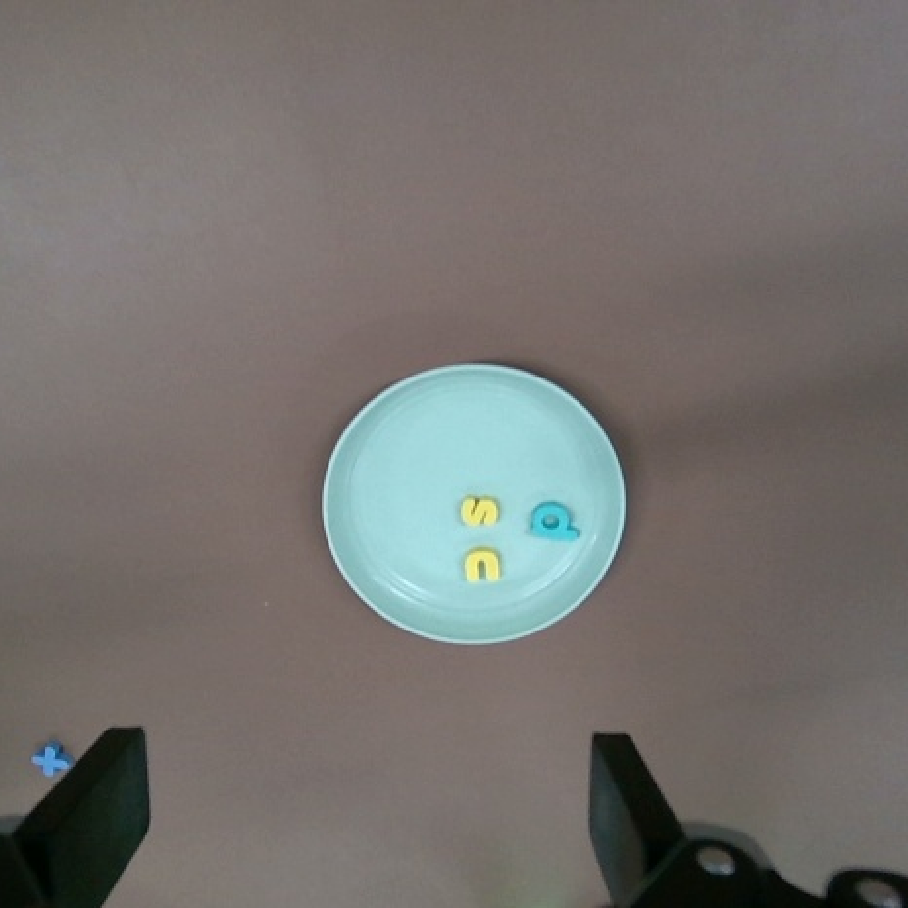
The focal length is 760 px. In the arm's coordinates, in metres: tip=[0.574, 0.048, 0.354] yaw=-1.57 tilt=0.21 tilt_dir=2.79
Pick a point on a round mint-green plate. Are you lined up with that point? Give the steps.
Round mint-green plate: pixel (454, 432)
Going straight down, the gripper lands at: (442, 400)
Error right in the image ≈ 0.007 m
Error up in the image ≈ -0.022 m
Image right, in the arm's axes = (cos(yaw), sin(yaw)) = (cos(-1.57), sin(-1.57)) = (0.001, -1.000)
Image up, in the arm's axes = (-sin(yaw), cos(yaw)) = (1.000, 0.001)
Move = error right × image right + error up × image up = 0.007 × (0.001, -1.000) + (-0.022) × (1.000, 0.001) = (-0.022, -0.007) m
New position = tip + move = (0.574, 0.048) + (-0.022, -0.007) = (0.552, 0.041) m
Length of the move = √((-0.022)² + (-0.007)²) = 0.023 m
Lined up (within 0.02 m)? 0.023 ≥ 0.02, so no
